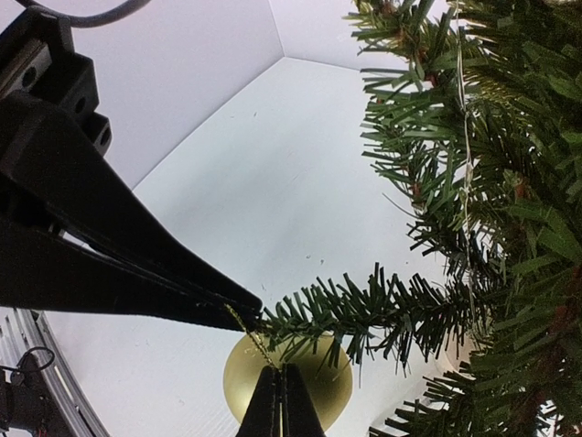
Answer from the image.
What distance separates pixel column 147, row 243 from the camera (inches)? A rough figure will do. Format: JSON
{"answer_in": 3}
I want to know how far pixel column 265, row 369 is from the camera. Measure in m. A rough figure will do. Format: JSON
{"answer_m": 0.09}
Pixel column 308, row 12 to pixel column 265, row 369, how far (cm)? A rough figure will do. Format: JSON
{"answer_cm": 63}
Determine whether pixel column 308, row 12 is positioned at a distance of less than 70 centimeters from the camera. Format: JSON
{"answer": true}
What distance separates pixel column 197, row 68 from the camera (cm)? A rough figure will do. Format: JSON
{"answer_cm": 50}
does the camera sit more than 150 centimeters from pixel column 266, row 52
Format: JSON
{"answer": false}
